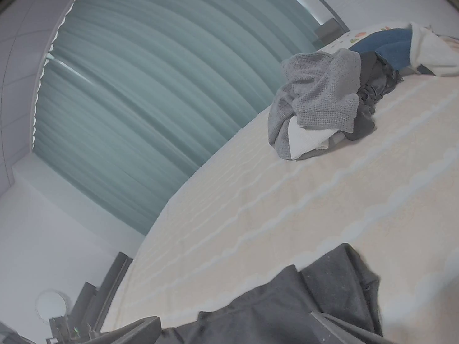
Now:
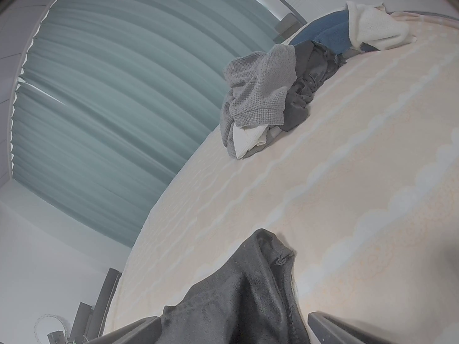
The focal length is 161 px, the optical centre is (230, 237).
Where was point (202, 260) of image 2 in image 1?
[250, 267]
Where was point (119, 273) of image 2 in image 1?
[128, 259]
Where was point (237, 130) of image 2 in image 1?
[296, 128]
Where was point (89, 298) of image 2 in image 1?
[95, 279]
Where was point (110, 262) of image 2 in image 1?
[121, 246]
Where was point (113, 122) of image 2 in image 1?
[142, 107]
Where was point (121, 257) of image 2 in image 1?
[134, 243]
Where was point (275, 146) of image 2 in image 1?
[338, 154]
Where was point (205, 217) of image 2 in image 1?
[249, 218]
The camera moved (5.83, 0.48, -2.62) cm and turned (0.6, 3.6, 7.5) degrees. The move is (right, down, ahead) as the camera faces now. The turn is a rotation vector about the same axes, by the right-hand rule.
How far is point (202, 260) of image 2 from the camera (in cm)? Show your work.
In image 1: (250, 267)
Lens distortion: small
With the camera's turn undone = (250, 267) rotated by (-0.6, -3.6, -7.5) degrees = (244, 266)
Shift in x = 244 - 202 = 42 px
Pixels from centre = 244 - 230 = 14 px
Depth = (focal length * move right - pixels from centre * move ahead) / shift = (161 * 5.83 - 14 * (-2.62)) / 42 = (938.63 - (-36.68)) / 42 = 975.31 / 42 = 23.2 cm
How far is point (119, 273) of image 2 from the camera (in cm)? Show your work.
In image 1: (128, 259)
Lens distortion: too large to triangulate
Depth by eye ~ 211.1 cm
